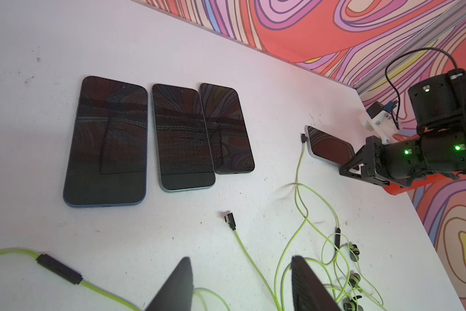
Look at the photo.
the black phone @ (182, 139) width estimate: 7.0 centimeters
the black phone @ (182, 139) distance to camera: 28.6 centimeters
the black phone @ (182, 139) estimated length: 14.8 centimeters
